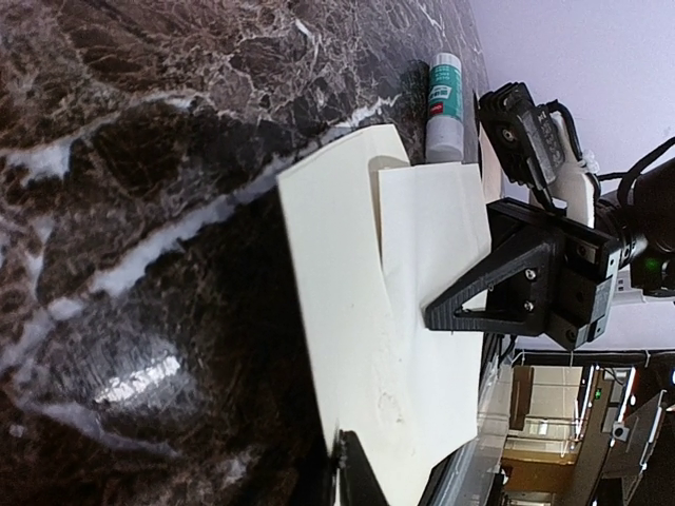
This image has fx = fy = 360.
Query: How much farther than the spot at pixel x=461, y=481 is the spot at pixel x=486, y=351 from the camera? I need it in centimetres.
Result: 9.4 centimeters
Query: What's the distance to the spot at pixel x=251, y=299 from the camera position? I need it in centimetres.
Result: 8.9 centimeters
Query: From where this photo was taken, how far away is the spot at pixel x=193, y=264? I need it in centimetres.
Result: 7.4 centimeters
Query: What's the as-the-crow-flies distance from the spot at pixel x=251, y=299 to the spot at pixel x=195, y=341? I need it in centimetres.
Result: 1.9 centimeters
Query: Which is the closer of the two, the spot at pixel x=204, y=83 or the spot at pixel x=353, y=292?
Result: the spot at pixel x=204, y=83
